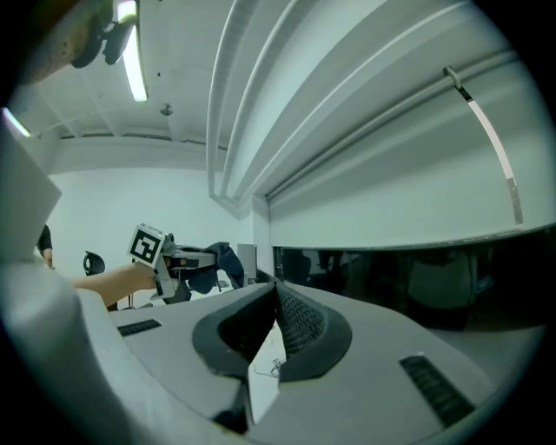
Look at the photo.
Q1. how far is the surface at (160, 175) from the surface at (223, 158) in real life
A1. 124 centimeters.

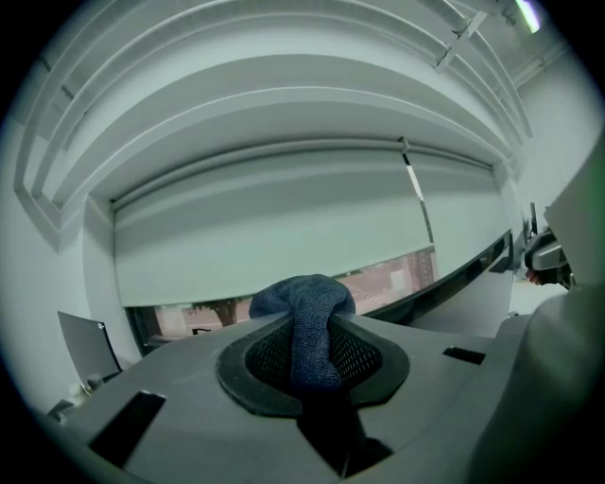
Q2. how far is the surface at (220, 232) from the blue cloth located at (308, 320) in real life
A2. 57 centimeters.

